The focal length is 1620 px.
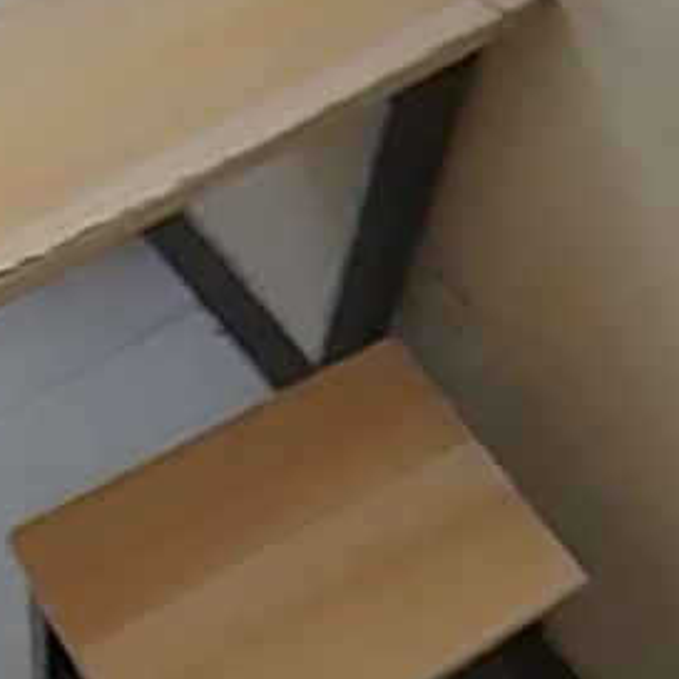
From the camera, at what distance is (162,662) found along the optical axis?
1.120 meters

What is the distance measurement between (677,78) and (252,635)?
1.678 ft

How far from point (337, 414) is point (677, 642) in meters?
0.397

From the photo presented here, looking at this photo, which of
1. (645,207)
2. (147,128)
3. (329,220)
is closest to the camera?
(147,128)

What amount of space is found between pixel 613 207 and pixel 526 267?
0.091 m

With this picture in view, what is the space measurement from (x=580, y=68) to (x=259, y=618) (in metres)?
0.469

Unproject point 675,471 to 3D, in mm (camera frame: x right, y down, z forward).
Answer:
(278, 107, 1381)

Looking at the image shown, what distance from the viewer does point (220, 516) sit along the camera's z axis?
1.182 m

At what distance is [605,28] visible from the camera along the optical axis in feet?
3.939

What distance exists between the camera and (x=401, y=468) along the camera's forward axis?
120.5 cm

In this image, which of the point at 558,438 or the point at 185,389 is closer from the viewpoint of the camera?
the point at 558,438

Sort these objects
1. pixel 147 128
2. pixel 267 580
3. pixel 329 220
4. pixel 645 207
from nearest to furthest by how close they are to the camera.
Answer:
pixel 147 128 < pixel 267 580 < pixel 645 207 < pixel 329 220

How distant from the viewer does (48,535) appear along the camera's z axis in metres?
1.139

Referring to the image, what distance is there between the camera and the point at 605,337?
135.2cm

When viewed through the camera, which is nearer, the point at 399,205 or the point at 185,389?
the point at 399,205

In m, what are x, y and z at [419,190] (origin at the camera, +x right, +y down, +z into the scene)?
(0.066, -0.124, 1.349)

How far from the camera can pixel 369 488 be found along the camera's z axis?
120.0 centimetres

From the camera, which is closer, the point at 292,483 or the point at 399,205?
the point at 292,483

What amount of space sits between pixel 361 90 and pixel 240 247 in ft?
2.230

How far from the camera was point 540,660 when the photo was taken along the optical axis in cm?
146.7

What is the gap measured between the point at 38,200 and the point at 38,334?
0.740 metres

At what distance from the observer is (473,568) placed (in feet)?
3.843

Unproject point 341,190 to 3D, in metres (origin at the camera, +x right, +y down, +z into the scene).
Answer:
(0.003, -0.150, 1.632)
